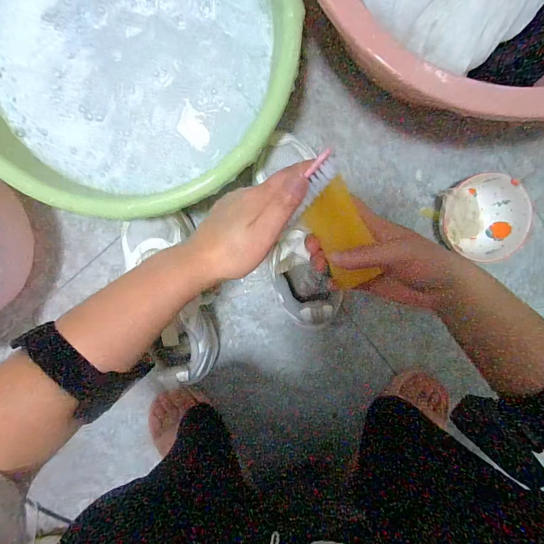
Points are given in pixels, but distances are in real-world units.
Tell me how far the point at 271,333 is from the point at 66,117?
369mm

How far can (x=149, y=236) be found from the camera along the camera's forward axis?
1.383 ft

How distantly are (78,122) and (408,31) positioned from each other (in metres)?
0.376

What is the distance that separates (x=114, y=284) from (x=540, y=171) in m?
0.563

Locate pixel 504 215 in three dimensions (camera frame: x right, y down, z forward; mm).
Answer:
(314, -75, 450)

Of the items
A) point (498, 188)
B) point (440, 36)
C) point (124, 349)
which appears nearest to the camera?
point (124, 349)

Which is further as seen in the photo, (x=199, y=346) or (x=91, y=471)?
(x=91, y=471)

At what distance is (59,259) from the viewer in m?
0.492

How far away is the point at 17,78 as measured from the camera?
385mm

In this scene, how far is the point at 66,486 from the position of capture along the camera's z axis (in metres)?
0.519

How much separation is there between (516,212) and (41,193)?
56.5cm

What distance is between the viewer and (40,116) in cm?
38.9

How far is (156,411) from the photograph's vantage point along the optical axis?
0.481 meters

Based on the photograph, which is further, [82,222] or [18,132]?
[82,222]

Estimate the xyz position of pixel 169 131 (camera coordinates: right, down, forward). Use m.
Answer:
(-0.118, -0.160, 0.398)

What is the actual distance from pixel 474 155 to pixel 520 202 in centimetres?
9.4

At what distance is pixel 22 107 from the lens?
38.7cm

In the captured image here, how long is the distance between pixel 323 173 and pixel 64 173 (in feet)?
1.001

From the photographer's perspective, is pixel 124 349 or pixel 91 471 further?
pixel 91 471

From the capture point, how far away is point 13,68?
0.384 meters

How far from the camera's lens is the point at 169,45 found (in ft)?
1.253

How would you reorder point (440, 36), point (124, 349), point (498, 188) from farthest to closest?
point (498, 188) > point (440, 36) > point (124, 349)

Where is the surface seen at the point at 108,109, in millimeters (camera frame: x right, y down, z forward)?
(-185, -183, 395)
